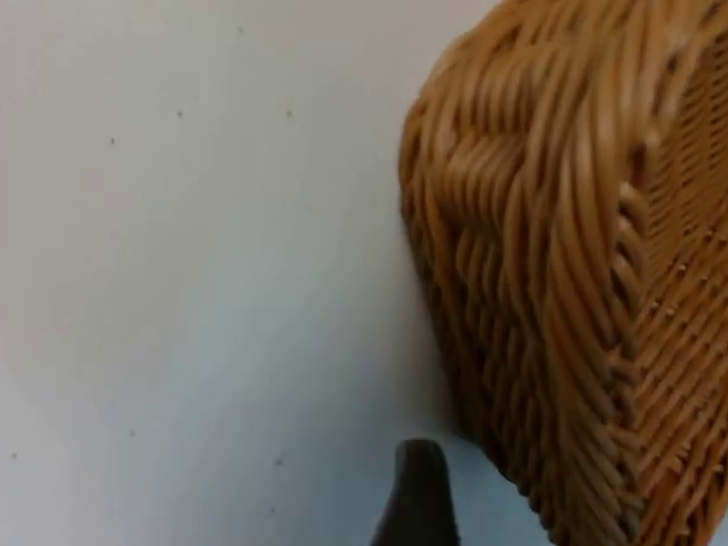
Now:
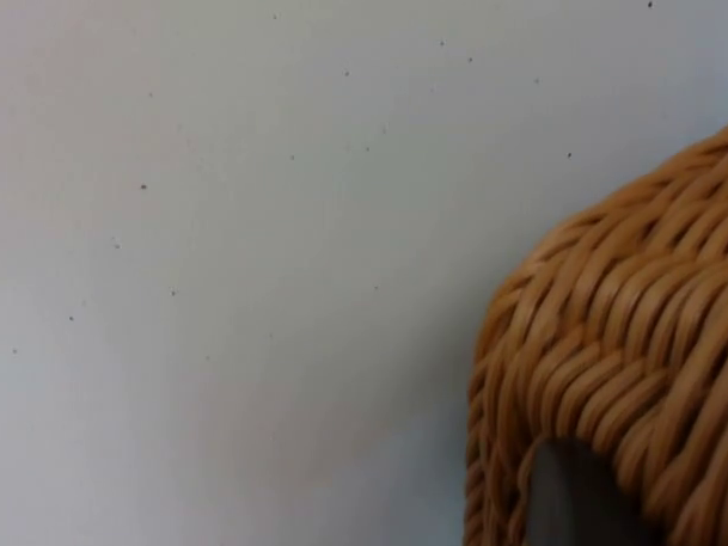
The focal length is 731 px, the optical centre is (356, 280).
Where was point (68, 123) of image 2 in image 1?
out of view
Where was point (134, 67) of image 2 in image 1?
out of view
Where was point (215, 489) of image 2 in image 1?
[324, 367]
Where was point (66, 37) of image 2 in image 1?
out of view
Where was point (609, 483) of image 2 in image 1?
on the gripper
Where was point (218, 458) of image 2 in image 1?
[332, 329]
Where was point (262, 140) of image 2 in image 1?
out of view
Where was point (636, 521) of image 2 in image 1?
on the gripper
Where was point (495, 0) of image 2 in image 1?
out of view
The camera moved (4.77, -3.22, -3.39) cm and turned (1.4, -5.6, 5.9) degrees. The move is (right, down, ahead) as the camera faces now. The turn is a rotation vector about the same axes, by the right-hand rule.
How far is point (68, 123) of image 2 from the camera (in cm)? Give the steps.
Same point in image 1: out of view, so can't triangulate
Estimated depth ≈ 15.2 cm
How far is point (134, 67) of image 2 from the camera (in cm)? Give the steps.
Same point in image 1: out of view, so can't triangulate
Estimated depth ≈ 15.8 cm
